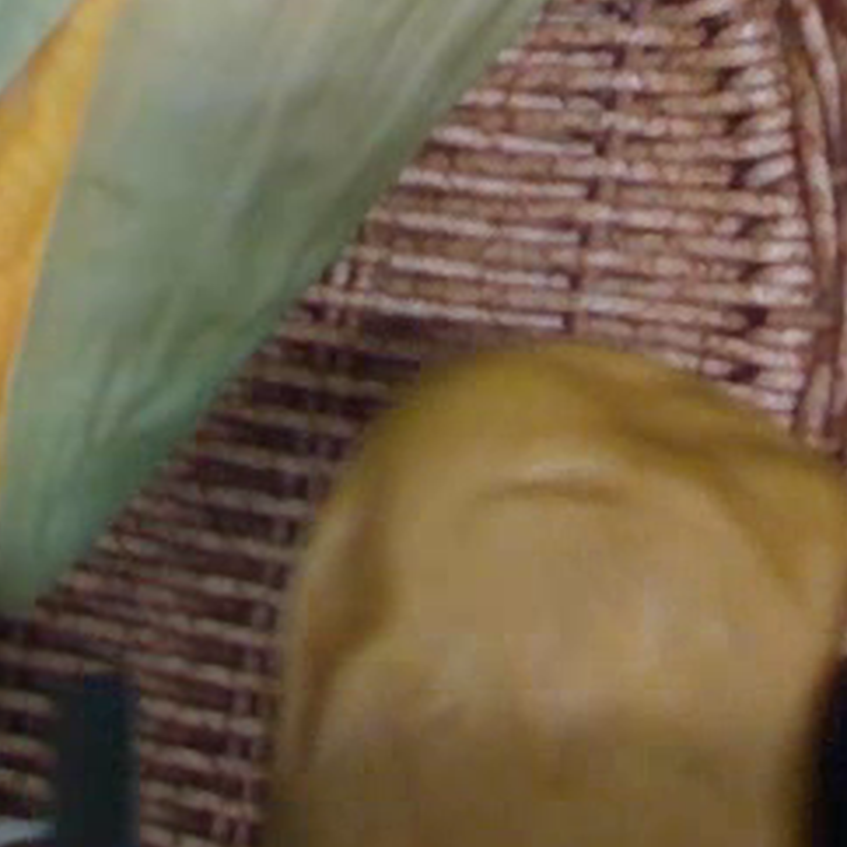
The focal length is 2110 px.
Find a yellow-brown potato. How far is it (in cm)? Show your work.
Location: (572, 593)
Endpoints: (283, 679), (809, 763)
Apparent size = sqrt((809 - 283)^2 + (763 - 679)^2) = 533 px
True size ≈ 4.5 cm
Distance from the camera = focal length * true size / apparent size = 2110 * 4.5 / 533 = 17.8 cm
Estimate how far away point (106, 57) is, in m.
0.174
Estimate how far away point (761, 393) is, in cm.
23.5
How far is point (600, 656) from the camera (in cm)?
18.0
